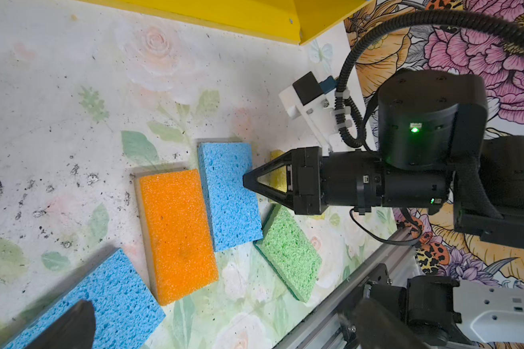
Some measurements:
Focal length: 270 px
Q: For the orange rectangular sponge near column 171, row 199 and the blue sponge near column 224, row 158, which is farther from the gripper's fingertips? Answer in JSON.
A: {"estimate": "blue sponge"}
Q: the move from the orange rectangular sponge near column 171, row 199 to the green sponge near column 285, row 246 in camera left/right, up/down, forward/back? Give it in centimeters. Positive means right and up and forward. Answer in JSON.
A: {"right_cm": 13.8, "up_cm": -7.3, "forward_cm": 9.7}
